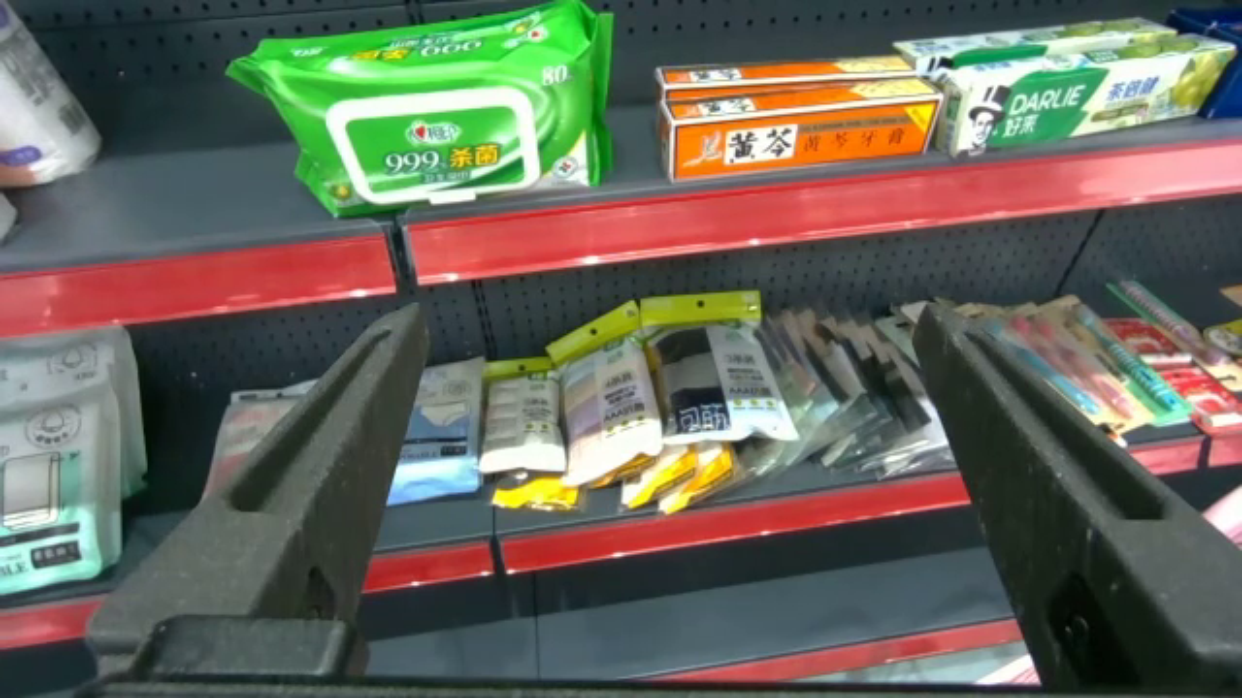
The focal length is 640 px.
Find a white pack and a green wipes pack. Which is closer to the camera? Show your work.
White pack: pixel (524, 444), depth: about 73.1 cm
Green wipes pack: pixel (441, 113), depth: about 36.4 cm
Comparison: 36.4 < 73.1
Closer to the camera: green wipes pack
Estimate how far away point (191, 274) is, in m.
0.415
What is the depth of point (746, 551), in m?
1.014
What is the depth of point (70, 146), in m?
0.477
